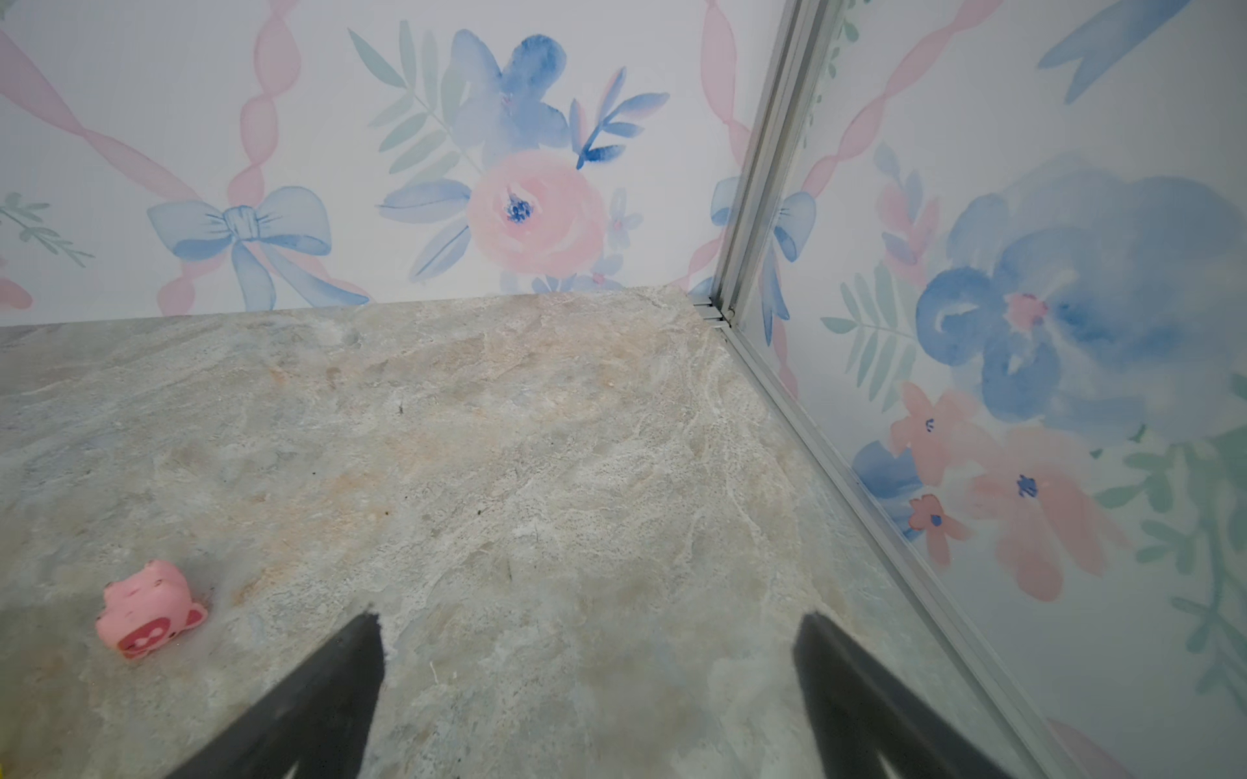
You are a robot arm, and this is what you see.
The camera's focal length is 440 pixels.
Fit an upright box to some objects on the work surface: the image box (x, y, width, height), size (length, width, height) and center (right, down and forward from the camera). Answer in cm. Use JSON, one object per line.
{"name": "pink pig toy", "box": [95, 560, 112, 100], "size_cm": [3.9, 3.1, 3.2], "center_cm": [-23.4, 10.6, 20.5]}

